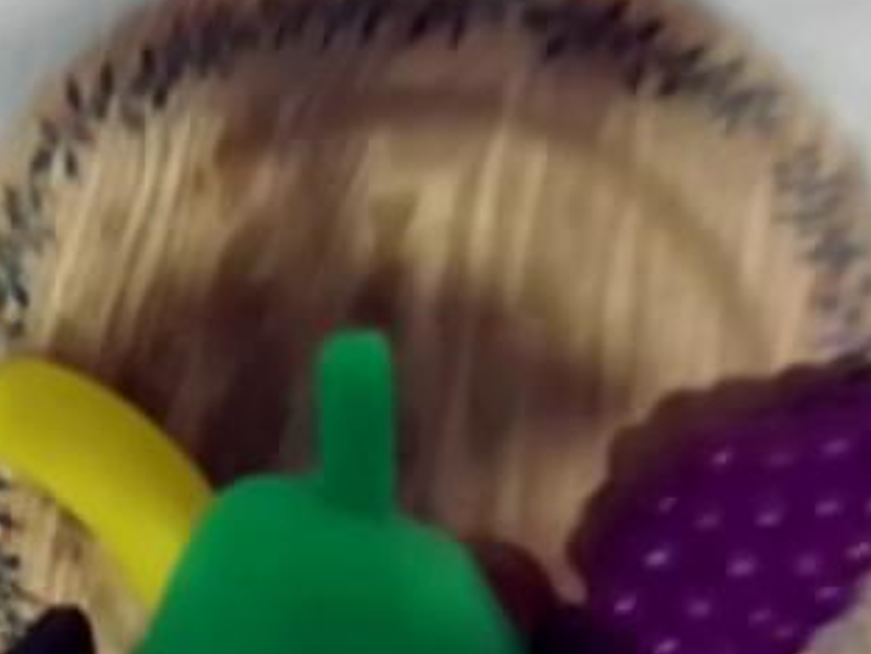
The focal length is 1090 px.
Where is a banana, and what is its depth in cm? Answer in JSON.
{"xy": [73, 451], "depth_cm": 28.8}
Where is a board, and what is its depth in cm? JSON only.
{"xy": [503, 177], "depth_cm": 29.9}
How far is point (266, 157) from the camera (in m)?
0.306
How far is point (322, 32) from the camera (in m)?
0.295
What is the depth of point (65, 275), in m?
0.314
